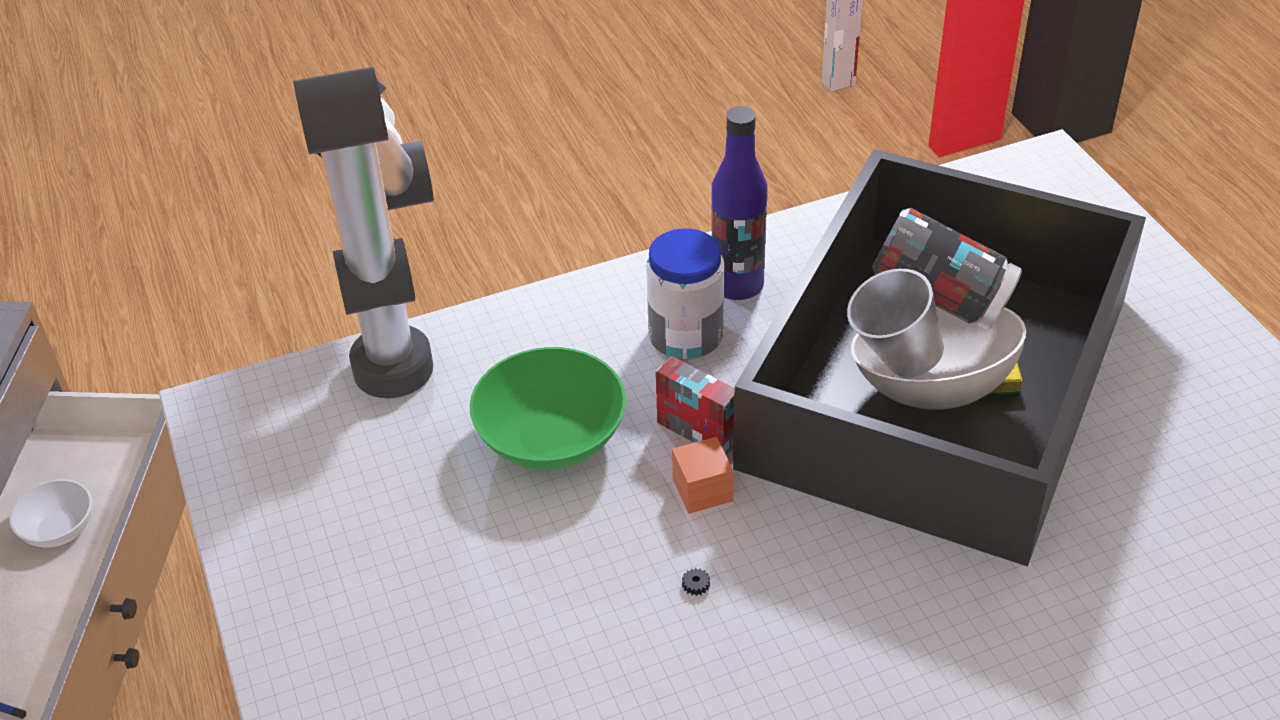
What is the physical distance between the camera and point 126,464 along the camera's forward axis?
216.9 centimetres

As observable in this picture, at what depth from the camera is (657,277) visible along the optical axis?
62.18 inches

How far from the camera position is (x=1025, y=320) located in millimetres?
1668

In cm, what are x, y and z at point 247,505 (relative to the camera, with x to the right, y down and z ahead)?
(-39.0, 14.4, 152.0)

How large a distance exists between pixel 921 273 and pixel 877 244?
0.262 metres

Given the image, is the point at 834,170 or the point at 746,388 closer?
the point at 746,388

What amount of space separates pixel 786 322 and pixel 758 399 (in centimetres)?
10.4

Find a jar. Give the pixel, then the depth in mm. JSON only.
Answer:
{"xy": [685, 293], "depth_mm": 1571}

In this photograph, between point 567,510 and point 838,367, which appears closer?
point 567,510

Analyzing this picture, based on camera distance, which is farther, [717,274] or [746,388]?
[717,274]

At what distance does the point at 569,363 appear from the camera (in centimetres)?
159.2

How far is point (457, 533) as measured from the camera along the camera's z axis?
4.877 ft

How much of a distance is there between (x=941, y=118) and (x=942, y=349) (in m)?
1.707

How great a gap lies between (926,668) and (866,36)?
7.841ft

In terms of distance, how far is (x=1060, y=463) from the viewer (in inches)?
56.89

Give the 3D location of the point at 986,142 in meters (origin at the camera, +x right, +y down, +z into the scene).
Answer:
(0.725, -0.455, 3.204)

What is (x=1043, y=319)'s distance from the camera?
65.70 inches

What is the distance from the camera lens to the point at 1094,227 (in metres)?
1.627

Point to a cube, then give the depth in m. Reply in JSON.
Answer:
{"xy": [702, 475], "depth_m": 1.468}
